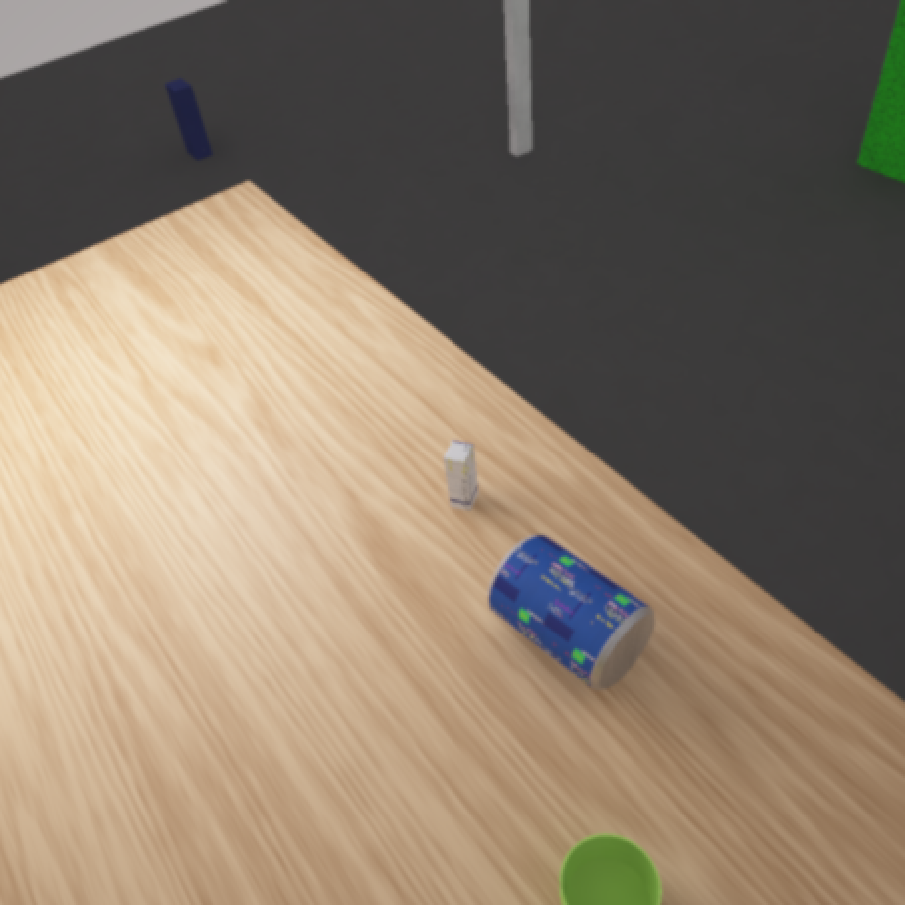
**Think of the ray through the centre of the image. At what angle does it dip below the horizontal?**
45 degrees

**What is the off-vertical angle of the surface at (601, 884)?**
90 degrees

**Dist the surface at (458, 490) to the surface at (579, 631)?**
20.2 centimetres

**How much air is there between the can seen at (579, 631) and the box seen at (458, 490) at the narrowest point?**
9.6 centimetres

